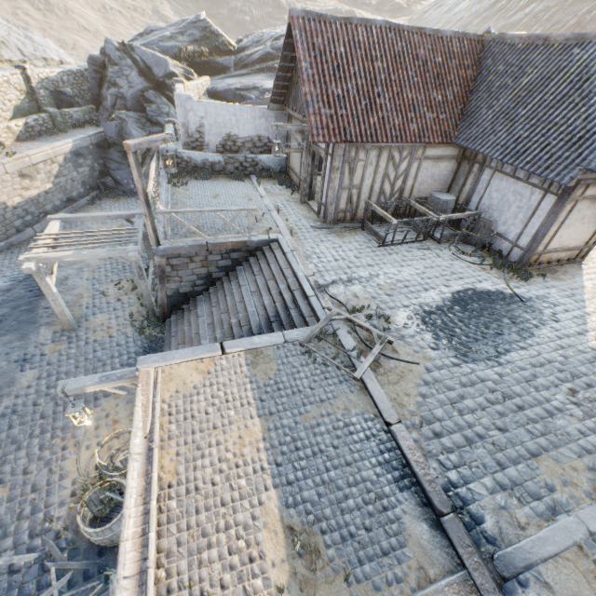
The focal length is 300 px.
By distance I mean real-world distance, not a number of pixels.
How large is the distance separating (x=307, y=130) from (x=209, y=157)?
5728mm

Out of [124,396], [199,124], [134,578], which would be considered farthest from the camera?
[199,124]

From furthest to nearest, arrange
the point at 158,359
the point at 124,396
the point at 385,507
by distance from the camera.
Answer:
the point at 124,396, the point at 158,359, the point at 385,507

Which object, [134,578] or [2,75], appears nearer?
[134,578]

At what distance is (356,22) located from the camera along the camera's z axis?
10.0m

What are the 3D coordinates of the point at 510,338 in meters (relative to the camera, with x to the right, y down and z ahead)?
(5.29, 1.01, 7.41)

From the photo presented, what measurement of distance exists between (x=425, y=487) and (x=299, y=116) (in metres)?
12.3

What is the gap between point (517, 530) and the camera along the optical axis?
170 inches

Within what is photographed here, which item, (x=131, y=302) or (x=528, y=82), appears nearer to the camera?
(x=528, y=82)

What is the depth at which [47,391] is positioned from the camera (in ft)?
29.3

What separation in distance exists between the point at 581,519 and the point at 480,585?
2.10 metres

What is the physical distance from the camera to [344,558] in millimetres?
3969

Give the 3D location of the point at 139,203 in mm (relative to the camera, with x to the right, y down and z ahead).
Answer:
(-10265, -6111, 19266)

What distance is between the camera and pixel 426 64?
35.1 feet

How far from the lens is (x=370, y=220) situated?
1181cm

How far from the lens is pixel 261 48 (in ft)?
79.0

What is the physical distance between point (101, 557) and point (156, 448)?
381cm

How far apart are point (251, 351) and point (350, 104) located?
8.49 m

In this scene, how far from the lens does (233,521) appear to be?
13.7 ft

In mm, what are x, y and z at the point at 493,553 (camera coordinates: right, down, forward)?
(2683, 3515, 4098)

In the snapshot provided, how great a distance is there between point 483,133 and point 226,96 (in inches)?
708

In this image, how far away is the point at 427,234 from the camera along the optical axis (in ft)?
35.3

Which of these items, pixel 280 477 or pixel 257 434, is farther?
pixel 257 434
